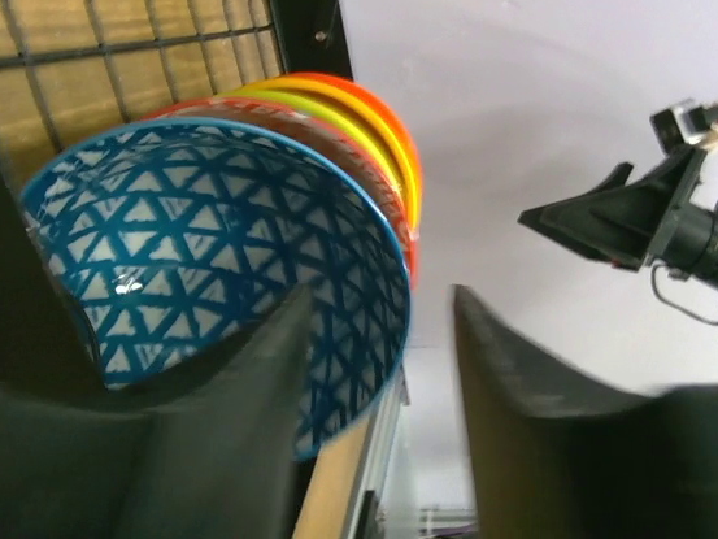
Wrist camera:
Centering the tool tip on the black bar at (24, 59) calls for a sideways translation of 12.2 cm to the left.
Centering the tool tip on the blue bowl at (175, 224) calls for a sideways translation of 7.2 cm to the left.
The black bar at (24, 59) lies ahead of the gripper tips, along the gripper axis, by 7.3 cm.
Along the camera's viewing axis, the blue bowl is 17.5 cm out.
